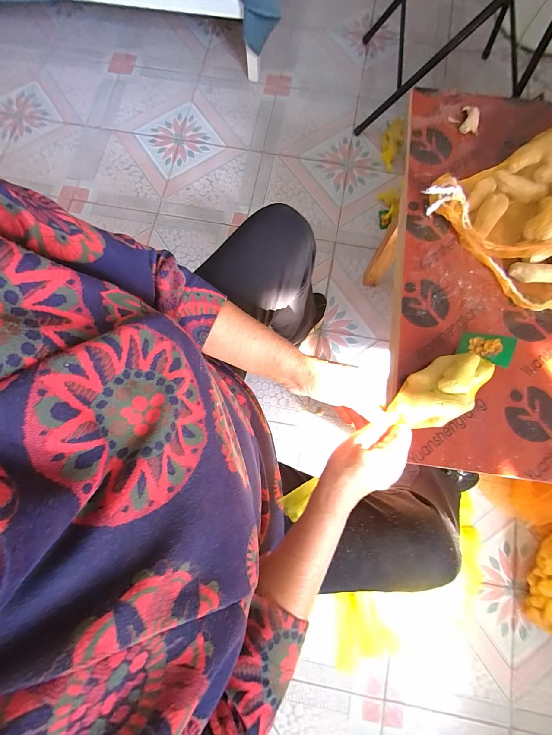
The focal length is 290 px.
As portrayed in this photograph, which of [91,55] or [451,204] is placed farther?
[91,55]

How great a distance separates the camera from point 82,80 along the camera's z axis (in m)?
1.16

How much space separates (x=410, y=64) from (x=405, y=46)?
68mm

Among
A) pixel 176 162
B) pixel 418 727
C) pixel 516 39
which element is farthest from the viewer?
pixel 516 39

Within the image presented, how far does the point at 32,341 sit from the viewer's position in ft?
0.48

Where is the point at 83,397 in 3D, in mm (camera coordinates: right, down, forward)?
(-105, 16, 158)

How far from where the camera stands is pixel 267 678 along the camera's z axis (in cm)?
24.1

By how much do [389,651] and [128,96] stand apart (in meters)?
2.03

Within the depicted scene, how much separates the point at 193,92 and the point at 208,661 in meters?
1.59

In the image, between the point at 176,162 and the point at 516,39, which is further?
the point at 516,39

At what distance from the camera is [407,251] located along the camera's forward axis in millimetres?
435

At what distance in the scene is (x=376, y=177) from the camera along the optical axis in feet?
3.47

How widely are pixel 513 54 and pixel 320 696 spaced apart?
2.38 meters

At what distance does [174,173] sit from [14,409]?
116.1 cm

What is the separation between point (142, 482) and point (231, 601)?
0.320 feet

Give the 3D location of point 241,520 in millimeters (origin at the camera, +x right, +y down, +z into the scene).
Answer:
(-26, 117, 220)

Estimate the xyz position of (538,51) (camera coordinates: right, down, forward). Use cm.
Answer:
(72.3, -87.2, 79.7)

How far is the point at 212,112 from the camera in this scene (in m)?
1.09

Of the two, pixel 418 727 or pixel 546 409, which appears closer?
pixel 546 409

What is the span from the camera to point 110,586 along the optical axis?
0.14 metres

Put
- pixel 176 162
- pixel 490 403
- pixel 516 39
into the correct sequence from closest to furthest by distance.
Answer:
pixel 490 403 → pixel 176 162 → pixel 516 39

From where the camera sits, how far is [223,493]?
0.695 feet

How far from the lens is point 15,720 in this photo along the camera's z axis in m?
0.10
